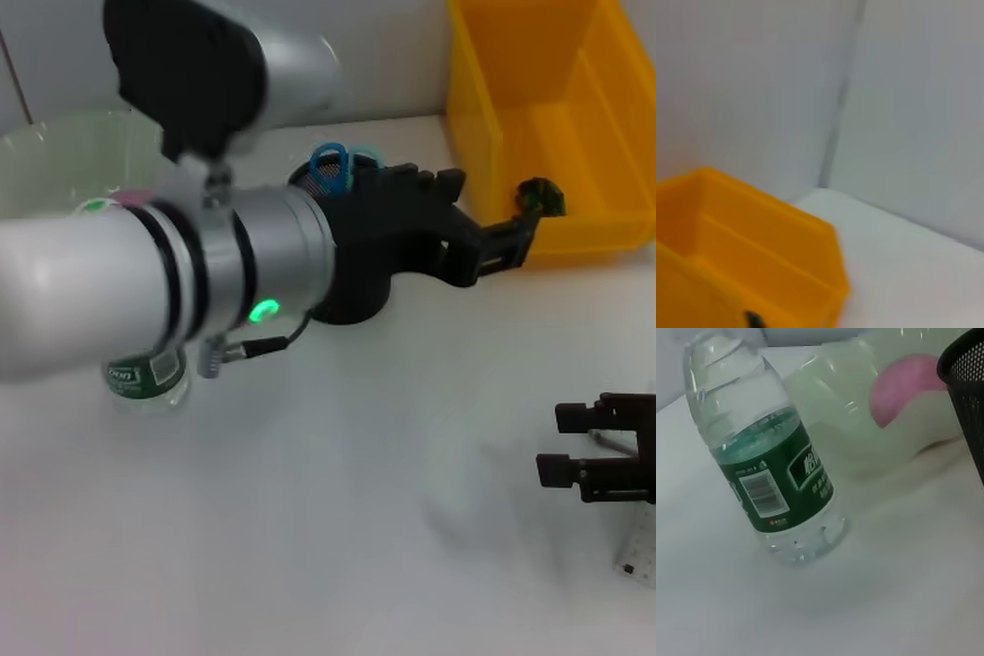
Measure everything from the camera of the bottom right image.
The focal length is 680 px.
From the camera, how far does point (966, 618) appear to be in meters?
0.340

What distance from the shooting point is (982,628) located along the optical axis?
33.0 cm

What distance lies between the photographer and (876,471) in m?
0.503

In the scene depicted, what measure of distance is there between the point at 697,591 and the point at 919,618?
17.6 cm

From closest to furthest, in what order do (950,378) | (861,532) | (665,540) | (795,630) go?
(950,378)
(795,630)
(861,532)
(665,540)

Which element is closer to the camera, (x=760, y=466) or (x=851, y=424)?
(x=760, y=466)

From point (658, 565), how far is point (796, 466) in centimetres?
17.3

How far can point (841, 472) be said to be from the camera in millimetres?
518

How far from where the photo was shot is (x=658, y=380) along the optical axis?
3.000 ft

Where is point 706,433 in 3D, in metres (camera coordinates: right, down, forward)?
(-0.069, -0.035, 0.408)

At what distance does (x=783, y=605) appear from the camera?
1.346ft

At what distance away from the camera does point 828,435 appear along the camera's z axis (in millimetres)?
470

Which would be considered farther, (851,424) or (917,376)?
(851,424)

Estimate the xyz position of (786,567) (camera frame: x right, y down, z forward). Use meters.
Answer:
(-0.022, 0.049, 0.445)

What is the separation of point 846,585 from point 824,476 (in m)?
0.075

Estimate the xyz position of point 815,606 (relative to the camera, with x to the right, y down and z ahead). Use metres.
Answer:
(-0.003, 0.067, 0.397)

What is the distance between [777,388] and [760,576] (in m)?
0.128

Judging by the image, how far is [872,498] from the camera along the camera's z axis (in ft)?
1.562

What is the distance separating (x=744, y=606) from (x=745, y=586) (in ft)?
0.073

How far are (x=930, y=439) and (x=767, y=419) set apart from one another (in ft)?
0.450

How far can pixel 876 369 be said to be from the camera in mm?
614

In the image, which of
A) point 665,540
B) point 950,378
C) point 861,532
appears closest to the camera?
point 950,378

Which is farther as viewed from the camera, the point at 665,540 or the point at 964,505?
the point at 665,540
